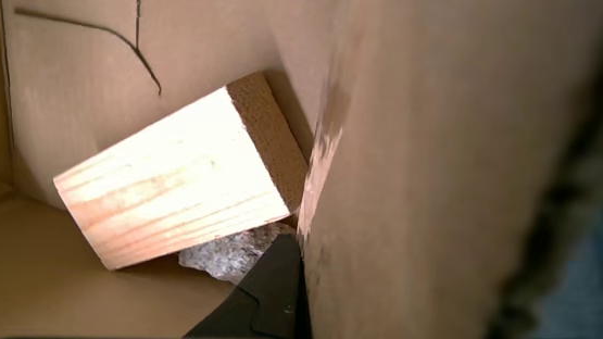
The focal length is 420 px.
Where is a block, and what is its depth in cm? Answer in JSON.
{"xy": [215, 171], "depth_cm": 17.4}
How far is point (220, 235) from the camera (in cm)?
19.2
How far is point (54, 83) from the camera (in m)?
0.25
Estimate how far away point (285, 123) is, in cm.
19.1
